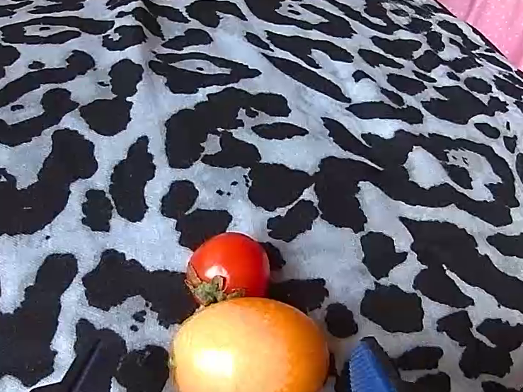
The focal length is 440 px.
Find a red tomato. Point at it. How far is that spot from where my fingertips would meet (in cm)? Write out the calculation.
Where the fingertips would meet: at (227, 348), depth ≈ 13.1 cm
Red tomato: at (230, 264), depth ≈ 13.7 cm
Forward = object depth − fingertip depth = 13.7 − 13.1 = 0.6 cm
Right of the fingertips ≈ 0.1 cm
Down from the fingertips ≈ -2.6 cm
Total distance = √(forward² + right² + down²) = √(0.6² + 0.1² + (-2.6)²) = 2.7 cm
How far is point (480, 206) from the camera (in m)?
0.193
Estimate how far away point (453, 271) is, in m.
0.169
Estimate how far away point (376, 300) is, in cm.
15.7
